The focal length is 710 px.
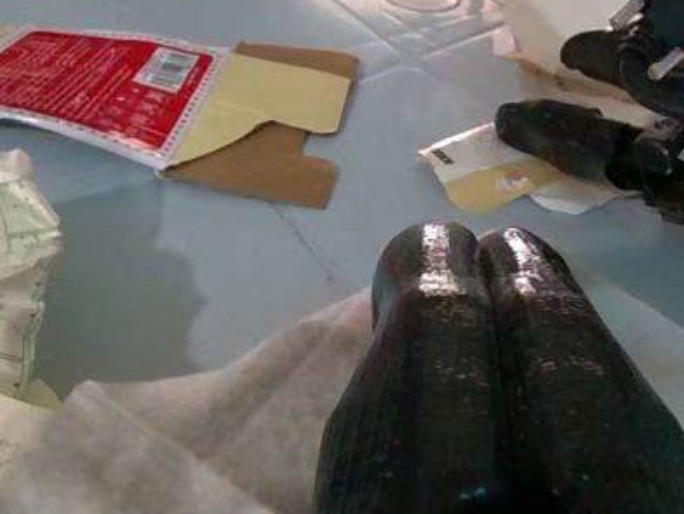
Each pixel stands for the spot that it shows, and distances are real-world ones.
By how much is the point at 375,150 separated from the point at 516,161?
5.7cm

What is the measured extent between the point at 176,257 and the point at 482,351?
17.4cm

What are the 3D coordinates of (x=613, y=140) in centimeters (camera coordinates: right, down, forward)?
(8.9, -3.8, 22.2)

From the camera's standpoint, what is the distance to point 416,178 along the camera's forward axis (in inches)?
10.41

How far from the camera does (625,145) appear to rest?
221mm

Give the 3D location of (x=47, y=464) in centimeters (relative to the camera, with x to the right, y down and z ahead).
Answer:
(-5.9, 4.1, 15.4)

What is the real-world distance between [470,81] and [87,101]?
16.3 cm

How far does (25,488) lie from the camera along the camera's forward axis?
0.469ft

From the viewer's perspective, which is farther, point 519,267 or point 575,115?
point 575,115

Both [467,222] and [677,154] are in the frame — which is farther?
[467,222]

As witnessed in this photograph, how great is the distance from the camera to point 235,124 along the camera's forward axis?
0.274m

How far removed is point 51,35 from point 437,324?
29.8 cm

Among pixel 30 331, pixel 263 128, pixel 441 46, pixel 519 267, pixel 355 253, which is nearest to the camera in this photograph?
pixel 519 267

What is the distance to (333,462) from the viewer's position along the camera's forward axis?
6.4 cm

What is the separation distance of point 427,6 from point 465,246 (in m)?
0.334

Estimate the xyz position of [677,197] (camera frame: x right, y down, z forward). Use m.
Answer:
(0.106, -0.018, 0.213)

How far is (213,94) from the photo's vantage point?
0.287 metres

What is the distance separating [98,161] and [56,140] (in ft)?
0.068

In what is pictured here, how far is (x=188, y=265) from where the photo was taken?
0.738ft

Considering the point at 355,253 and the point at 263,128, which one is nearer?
the point at 355,253

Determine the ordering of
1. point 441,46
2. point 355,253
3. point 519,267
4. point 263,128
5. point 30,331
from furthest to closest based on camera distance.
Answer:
point 441,46, point 263,128, point 355,253, point 30,331, point 519,267

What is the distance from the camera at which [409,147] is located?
27.9cm

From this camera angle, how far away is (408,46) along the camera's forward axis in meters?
0.348
